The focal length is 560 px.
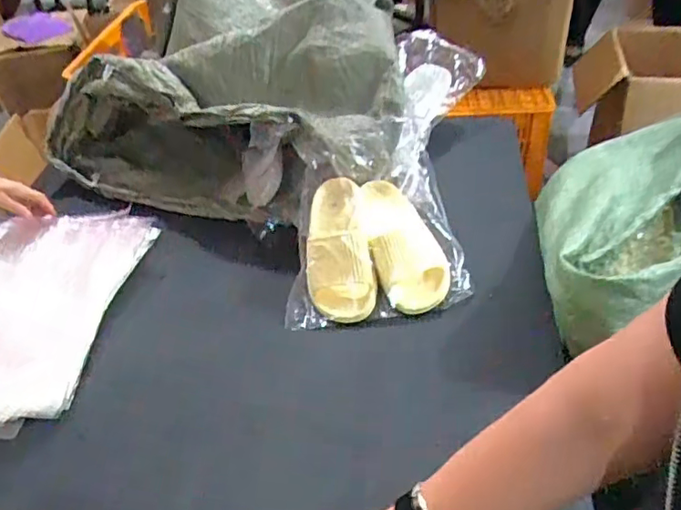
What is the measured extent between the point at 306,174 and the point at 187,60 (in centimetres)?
33.3

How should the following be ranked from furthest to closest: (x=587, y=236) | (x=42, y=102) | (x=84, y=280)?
1. (x=42, y=102)
2. (x=84, y=280)
3. (x=587, y=236)

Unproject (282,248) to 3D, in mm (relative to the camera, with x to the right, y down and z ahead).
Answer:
(-96, -11, 925)

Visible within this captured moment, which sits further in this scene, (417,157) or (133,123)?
(133,123)

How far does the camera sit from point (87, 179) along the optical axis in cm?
110.7

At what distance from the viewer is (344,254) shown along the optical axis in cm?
82.1

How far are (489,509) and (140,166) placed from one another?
0.931m

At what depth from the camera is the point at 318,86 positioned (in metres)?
1.072

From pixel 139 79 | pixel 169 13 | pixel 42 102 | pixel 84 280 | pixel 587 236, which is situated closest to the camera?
pixel 587 236

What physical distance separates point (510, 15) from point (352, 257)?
1.527m

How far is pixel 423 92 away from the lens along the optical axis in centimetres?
111.7

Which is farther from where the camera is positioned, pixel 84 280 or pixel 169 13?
pixel 169 13

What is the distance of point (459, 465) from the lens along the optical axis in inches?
18.40

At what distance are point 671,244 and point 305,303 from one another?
1.702 feet

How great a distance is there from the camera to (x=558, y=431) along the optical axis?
414 millimetres

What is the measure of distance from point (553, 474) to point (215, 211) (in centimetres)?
76.1

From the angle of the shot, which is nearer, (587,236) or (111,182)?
(587,236)

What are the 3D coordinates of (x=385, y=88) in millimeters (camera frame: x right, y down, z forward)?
(76, -284, 958)

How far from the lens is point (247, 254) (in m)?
0.941

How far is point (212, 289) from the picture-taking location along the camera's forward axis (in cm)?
92.3

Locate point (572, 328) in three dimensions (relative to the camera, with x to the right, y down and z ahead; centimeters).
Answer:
(31.8, 10.1, 77.1)

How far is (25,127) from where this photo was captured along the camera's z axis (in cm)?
223.4

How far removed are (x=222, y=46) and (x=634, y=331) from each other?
853 millimetres
